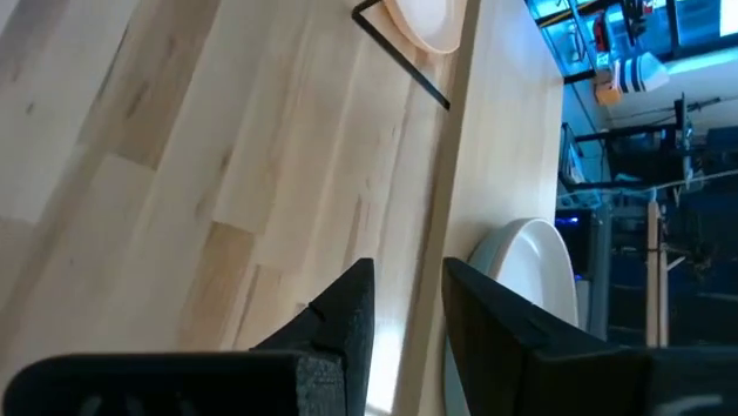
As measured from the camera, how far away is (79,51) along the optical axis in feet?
0.717

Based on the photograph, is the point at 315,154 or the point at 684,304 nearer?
the point at 315,154

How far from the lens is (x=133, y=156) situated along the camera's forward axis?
0.776 ft

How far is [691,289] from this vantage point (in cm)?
287.1

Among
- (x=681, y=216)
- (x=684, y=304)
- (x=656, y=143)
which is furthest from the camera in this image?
(x=656, y=143)

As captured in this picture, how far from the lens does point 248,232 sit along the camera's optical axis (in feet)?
0.962

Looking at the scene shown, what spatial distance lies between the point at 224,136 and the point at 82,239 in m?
0.110

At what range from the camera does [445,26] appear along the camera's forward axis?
0.518 m

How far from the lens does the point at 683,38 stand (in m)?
3.572

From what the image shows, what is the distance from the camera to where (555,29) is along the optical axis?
3.435m

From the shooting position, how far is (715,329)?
9.490ft

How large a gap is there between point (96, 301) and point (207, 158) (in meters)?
0.111

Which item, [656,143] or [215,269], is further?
[656,143]

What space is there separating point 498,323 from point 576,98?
14.374 feet

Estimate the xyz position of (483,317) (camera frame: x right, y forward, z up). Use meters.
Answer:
(0.024, 0.077, -0.022)

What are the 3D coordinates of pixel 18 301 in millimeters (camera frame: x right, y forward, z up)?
(-179, 197, -48)

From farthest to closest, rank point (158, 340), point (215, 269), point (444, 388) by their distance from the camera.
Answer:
point (215, 269) > point (158, 340) > point (444, 388)

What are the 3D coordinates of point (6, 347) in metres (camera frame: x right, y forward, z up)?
(-0.181, 0.193, -0.069)

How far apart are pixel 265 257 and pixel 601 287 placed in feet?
9.511

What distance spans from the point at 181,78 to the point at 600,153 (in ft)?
14.841

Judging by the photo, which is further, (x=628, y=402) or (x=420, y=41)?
(x=420, y=41)

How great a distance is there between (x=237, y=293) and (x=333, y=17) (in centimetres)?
26.7

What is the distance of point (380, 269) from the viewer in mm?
406
